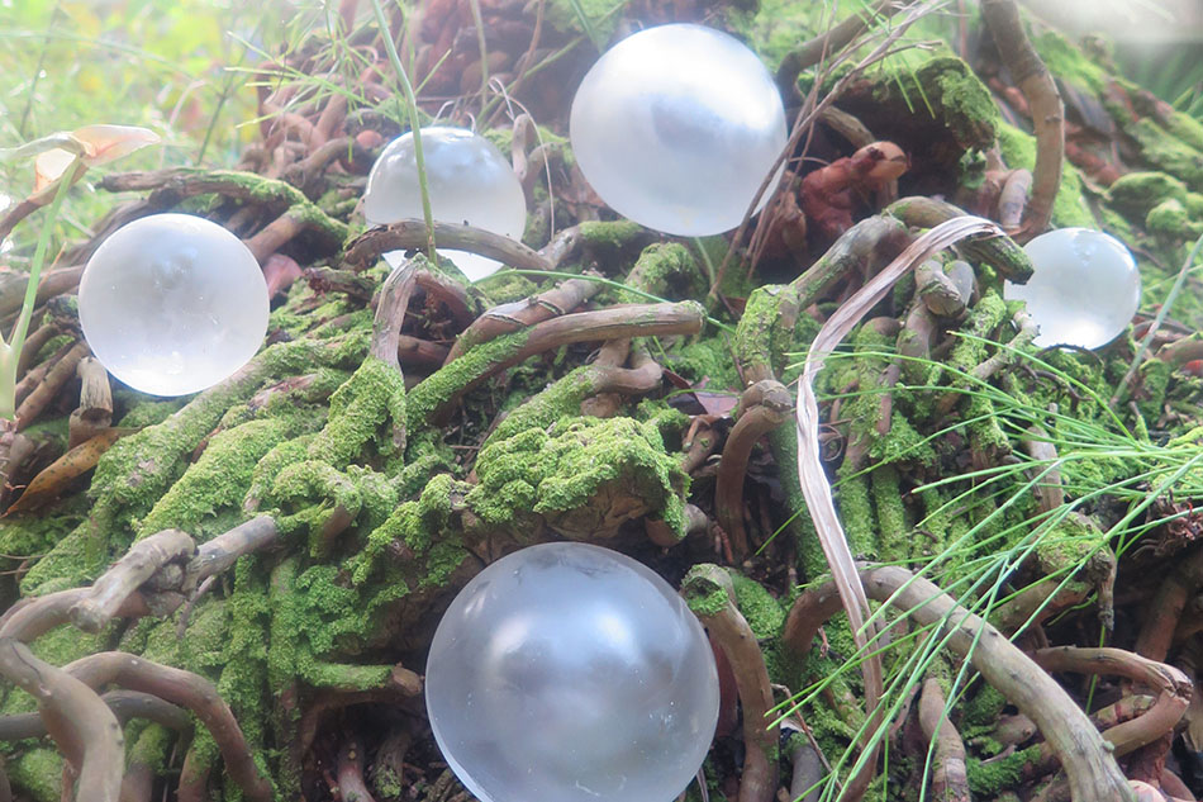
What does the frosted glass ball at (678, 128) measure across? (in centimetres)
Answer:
5.0 cm
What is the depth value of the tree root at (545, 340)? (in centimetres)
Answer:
25.9 cm
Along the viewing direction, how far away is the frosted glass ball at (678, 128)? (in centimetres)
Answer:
25.9 cm
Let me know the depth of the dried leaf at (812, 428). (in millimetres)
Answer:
217 mm
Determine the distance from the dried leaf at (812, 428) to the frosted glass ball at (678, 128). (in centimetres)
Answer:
8.2 cm
